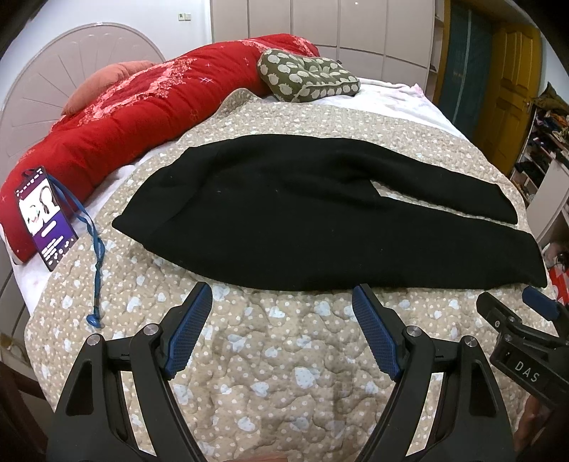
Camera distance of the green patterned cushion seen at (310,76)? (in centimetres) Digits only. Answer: 54.8
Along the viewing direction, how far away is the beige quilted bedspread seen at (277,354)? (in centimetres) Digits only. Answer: 14.6
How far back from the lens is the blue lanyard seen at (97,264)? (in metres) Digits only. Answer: 0.187
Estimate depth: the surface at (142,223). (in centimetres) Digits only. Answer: 19.0
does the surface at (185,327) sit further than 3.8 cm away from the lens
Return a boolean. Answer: True
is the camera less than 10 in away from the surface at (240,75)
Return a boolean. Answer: False
